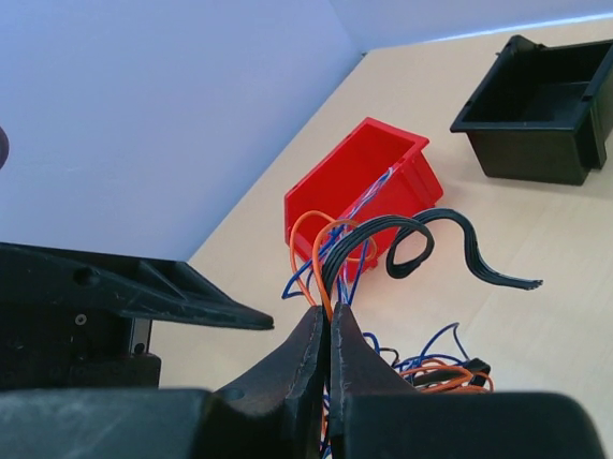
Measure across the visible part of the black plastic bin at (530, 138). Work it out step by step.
Physical span ~ 13.3 cm
Edge pixels: (500, 53), (611, 127)
Span in pixels = sqrt((611 - 500)**2 + (127 - 53)**2) = 133 px
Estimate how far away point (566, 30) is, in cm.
53.1
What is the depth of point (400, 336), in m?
0.398
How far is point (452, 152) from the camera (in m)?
0.511
